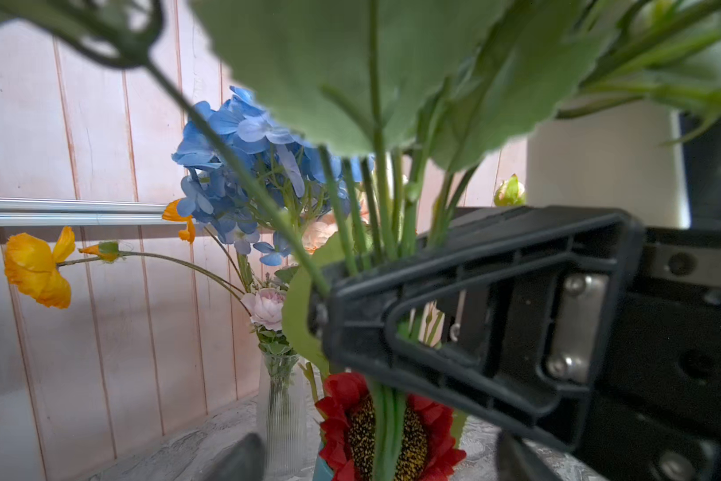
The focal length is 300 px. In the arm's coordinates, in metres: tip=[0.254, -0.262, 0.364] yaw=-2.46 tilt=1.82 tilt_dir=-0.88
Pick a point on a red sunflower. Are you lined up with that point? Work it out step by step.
Red sunflower: pixel (429, 457)
Spot straight below the gripper: (375, 447)
Gap right in the image ≈ 0.039 m
Gap up in the image ≈ 0.077 m, after correcting for the viewing angle (in raw pixels, the point is below the landing spot)
Image right, in the arm's axes = (cos(yaw), sin(yaw)) = (cos(-2.46), sin(-2.46)) = (-0.777, -0.630)
Image up, in the arm's axes = (-sin(yaw), cos(yaw)) = (0.630, -0.777)
Move = gap right * image right + gap up * image up = 0.039 * (-0.777, -0.630) + 0.077 * (0.630, -0.777) = (0.018, -0.084) m
Target = tip + move = (0.254, -0.262) + (0.018, -0.084) = (0.272, -0.346) m
Distance to move = sqrt(0.018^2 + (-0.084)^2) = 0.086 m
Lined up (within 0.02 m)? 0.086 >= 0.02, so no
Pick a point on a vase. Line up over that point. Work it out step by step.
Vase: pixel (282, 403)
Spot straight below the gripper: (375, 447)
Gap right in the image ≈ -0.132 m
Gap up in the image ≈ 0.341 m
Image right, in the arm's axes = (cos(yaw), sin(yaw)) = (cos(-2.46), sin(-2.46)) = (-0.777, -0.630)
Image up, in the arm's axes = (-sin(yaw), cos(yaw)) = (0.630, -0.777)
Move = gap right * image right + gap up * image up = -0.132 * (-0.777, -0.630) + 0.341 * (0.630, -0.777) = (0.317, -0.182) m
Target = tip + move = (0.254, -0.262) + (0.317, -0.182) = (0.571, -0.444) m
Distance to move = sqrt(0.317^2 + (-0.182)^2) = 0.366 m
Lined up before the move (within 0.02 m)? 0.366 >= 0.02, so no
